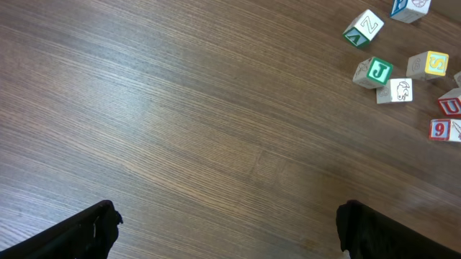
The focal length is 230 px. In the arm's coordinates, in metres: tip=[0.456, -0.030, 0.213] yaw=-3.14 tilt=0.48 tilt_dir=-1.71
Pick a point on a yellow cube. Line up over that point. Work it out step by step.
Yellow cube: at (429, 65)
Spot straight below the gripper: (218, 157)
Gap right in the image ≈ 0.281 m
Gap up in the image ≈ 0.127 m
Image right, in the arm's axes = (cos(yaw), sin(yaw)) = (cos(-3.14), sin(-3.14)) = (-1.000, -0.002)
Image up, in the arm's axes = (-sin(yaw), cos(yaw)) = (0.002, -1.000)
Move = gap right * image right + gap up * image up = 0.281 * (-1.000, -0.002) + 0.127 * (0.002, -1.000) = (-0.281, -0.128) m
Target = tip + move = (0.456, -0.030) + (-0.281, -0.128) = (0.175, -0.158) m
Distance to move = sqrt((-0.281)^2 + (-0.128)^2) = 0.309 m
Lined up to begin with (within 0.02 m)? 0.309 >= 0.02, so no
